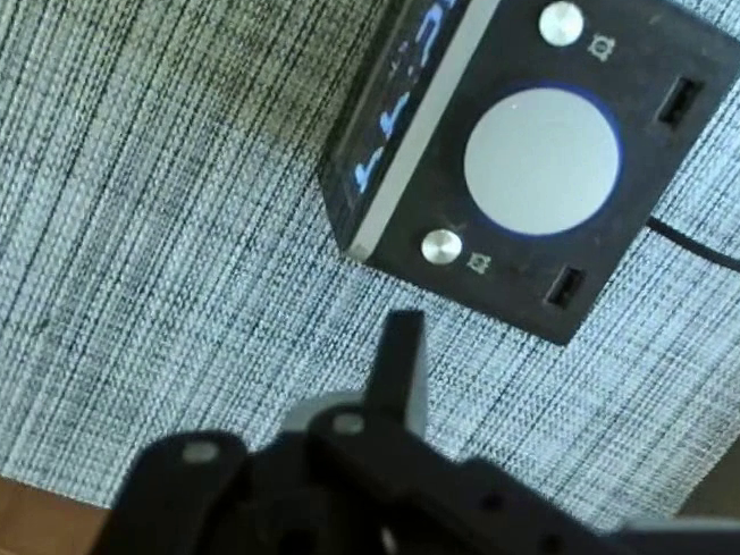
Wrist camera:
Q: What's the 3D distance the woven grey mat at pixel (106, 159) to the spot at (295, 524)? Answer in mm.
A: 192 millimeters
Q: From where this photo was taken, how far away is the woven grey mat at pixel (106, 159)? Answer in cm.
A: 28.0 centimeters
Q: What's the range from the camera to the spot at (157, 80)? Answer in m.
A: 0.265 meters
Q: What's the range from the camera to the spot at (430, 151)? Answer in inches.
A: 8.1 inches
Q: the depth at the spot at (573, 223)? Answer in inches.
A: 8.3 inches
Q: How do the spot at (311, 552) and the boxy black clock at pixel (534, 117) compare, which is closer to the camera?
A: the spot at (311, 552)
